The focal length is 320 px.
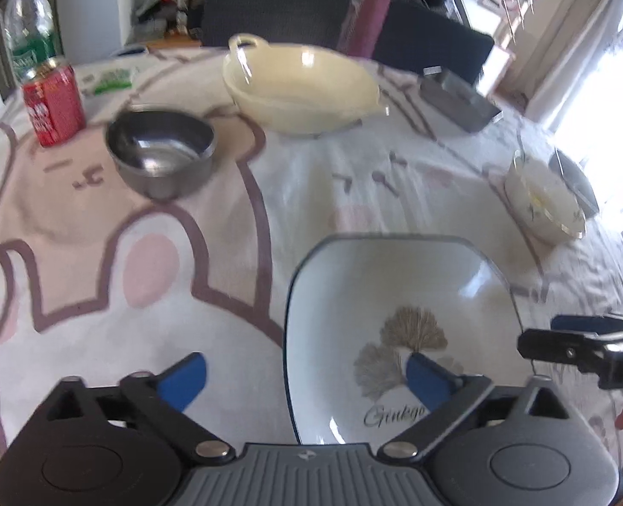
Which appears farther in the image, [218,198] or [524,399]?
[218,198]

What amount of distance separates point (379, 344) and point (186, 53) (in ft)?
1.654

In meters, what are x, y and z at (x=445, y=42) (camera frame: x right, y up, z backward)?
(0.432, 0.696, -0.808)

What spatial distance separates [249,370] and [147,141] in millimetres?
233

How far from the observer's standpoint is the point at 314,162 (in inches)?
12.19

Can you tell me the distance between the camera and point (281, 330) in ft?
0.692

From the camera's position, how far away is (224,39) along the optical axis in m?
0.695

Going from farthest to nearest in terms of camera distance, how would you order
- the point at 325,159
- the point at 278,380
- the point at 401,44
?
the point at 401,44 > the point at 325,159 > the point at 278,380

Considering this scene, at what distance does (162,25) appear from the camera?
1521 millimetres

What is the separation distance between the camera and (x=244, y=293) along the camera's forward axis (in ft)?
0.720

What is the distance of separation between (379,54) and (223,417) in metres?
1.074

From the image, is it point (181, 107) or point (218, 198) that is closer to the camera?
point (218, 198)

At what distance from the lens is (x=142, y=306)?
0.197 m

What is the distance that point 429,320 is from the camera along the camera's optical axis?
202mm

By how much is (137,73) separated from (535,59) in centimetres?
325.4

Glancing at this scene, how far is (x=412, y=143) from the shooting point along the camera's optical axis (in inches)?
14.72

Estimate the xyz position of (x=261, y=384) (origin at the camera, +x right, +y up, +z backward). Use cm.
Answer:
(-3.2, -8.3, -18.8)

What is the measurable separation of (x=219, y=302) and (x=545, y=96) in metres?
3.053

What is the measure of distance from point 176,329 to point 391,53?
104.3 cm

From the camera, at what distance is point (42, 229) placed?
0.208m

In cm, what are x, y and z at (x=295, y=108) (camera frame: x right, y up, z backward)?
(-1.4, 13.2, -27.0)

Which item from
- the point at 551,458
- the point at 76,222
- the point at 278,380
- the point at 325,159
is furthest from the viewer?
the point at 325,159

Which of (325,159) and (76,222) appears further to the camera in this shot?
(325,159)
